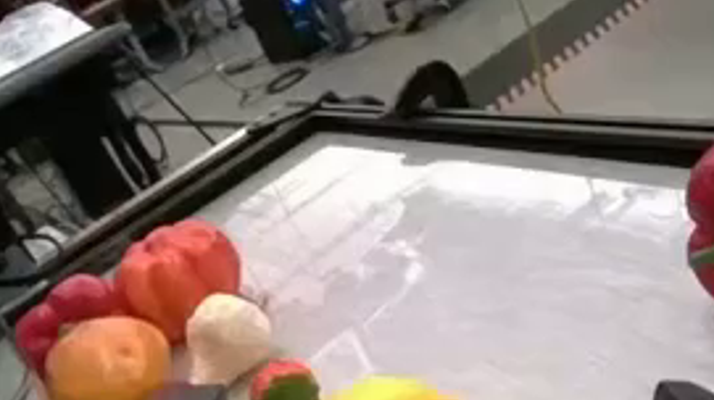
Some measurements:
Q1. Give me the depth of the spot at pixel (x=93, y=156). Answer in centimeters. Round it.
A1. 144cm.

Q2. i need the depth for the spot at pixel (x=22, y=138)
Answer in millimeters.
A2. 1349mm.

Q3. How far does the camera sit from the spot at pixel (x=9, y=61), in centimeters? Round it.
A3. 131cm.

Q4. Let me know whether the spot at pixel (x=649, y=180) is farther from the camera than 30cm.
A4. Yes.

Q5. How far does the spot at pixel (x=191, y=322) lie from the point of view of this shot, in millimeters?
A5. 466mm.

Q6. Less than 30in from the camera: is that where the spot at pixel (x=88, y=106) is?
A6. No.

